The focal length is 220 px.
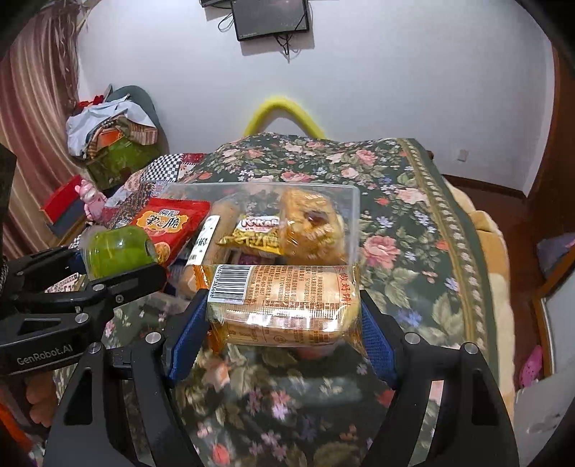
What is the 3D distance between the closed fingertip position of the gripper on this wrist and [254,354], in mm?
97

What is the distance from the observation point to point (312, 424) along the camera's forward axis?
0.132 metres

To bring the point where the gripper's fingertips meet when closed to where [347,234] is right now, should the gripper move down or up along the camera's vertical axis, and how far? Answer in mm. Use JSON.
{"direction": "up", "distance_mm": 40}

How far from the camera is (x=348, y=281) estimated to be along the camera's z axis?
10.0 centimetres

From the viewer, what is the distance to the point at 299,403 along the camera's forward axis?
14.7 centimetres

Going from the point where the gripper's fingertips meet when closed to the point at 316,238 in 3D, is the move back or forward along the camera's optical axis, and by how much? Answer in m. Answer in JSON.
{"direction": "forward", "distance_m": 0.038}

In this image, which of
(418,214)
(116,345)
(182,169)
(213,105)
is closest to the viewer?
(116,345)

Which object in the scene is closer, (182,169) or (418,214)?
(418,214)

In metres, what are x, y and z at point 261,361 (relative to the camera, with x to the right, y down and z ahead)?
(-0.018, 0.113, 0.181)

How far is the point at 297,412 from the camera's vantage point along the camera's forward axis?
5.56 inches

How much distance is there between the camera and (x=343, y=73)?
948mm

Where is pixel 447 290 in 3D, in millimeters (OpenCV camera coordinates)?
(178, 55, 184)

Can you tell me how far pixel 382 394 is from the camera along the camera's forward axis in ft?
0.455

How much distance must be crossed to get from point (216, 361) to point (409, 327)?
0.187m

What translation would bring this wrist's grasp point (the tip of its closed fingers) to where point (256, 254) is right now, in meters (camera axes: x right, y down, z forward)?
(-0.024, -0.023, 0.069)

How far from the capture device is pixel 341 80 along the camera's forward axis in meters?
0.985

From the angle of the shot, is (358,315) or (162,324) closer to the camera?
(358,315)

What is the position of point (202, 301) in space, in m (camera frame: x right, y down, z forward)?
(-0.038, 0.030, 0.099)

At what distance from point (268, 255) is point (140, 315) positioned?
0.196 m

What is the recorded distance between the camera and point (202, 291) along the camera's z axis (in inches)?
4.17

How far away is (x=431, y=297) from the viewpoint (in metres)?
0.185

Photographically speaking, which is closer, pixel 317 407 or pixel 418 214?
pixel 317 407

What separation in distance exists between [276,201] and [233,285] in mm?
170

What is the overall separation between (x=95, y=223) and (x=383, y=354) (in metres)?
1.167

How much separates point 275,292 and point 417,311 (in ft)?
0.543

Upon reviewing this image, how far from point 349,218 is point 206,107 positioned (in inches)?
57.13

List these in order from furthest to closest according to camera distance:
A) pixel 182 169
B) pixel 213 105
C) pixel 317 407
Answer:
pixel 213 105 → pixel 182 169 → pixel 317 407
